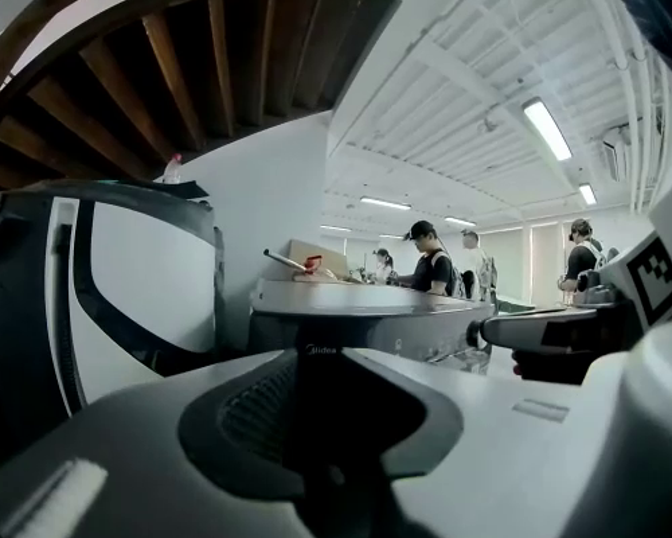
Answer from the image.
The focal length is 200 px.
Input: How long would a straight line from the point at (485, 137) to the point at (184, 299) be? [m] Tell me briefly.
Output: About 3.45 m.
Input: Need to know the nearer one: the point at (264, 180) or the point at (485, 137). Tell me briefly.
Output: the point at (264, 180)
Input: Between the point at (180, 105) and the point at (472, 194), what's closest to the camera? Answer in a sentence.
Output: The point at (180, 105) sits closer.
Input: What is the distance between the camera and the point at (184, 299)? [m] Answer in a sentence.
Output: That's 0.39 m.
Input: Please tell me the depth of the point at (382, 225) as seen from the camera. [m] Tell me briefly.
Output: About 5.64 m from the camera.
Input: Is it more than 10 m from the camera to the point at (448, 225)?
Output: no
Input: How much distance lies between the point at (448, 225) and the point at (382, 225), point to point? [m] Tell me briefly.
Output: roughly 2.06 m
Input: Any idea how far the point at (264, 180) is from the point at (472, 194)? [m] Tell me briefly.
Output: 4.40 m or so.
